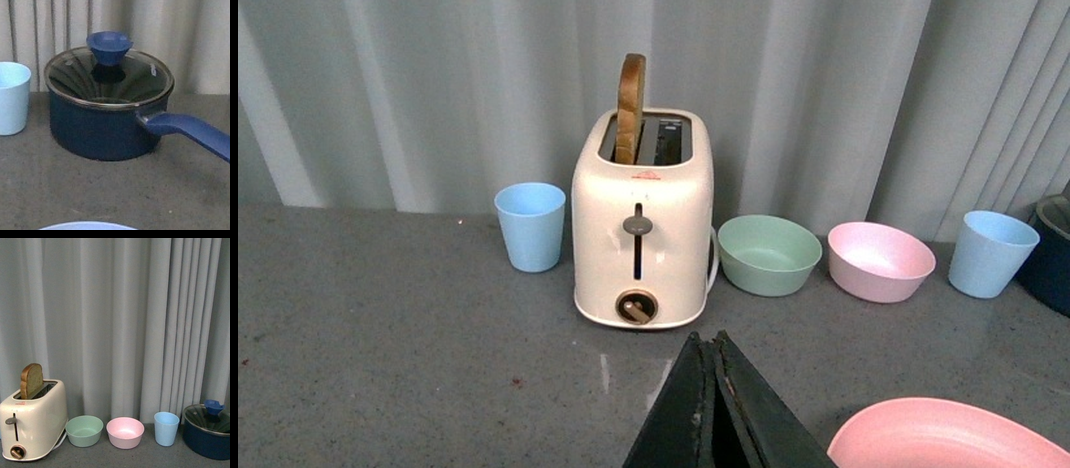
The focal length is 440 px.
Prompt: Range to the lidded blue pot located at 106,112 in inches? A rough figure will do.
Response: 20

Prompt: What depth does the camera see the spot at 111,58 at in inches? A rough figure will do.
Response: 21

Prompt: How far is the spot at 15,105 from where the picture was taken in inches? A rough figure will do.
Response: 23

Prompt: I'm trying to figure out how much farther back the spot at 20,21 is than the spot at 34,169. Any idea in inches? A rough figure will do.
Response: 4

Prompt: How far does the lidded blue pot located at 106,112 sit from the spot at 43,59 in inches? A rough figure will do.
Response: 8

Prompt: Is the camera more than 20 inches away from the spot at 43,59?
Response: Yes

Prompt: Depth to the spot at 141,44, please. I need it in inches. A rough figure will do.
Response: 27

